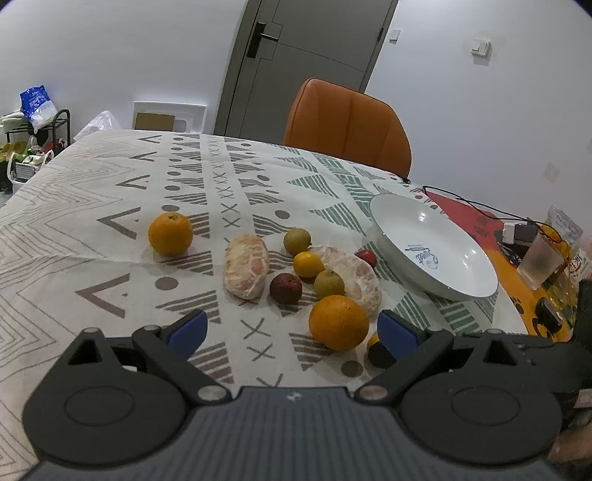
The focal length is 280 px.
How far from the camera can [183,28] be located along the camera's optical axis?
108.1cm

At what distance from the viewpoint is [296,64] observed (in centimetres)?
139.7

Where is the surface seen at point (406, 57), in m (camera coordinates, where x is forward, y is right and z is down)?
(1.194, 0.644, -1.080)

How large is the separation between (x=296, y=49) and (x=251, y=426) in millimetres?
1770

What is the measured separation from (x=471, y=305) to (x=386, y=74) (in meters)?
1.600

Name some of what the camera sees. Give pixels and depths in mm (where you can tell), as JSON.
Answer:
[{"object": "glass", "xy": [538, 265]}, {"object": "large orange", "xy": [338, 322], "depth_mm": 178}, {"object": "orange chair", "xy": [347, 126], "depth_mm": 812}, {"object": "lone orange", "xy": [170, 233], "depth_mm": 206}]

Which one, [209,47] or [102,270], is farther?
[209,47]

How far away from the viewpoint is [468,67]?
828 mm

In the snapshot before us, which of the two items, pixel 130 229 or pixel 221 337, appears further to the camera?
pixel 130 229

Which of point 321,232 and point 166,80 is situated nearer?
point 321,232

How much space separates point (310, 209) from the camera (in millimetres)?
338

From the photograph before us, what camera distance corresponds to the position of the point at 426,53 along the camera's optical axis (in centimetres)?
105.0

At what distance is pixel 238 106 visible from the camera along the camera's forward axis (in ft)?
4.882

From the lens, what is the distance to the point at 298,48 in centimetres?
132.9

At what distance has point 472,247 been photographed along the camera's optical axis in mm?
355

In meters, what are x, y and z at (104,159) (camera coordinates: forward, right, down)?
(0.311, -0.271, -0.126)

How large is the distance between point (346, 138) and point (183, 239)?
0.751 metres
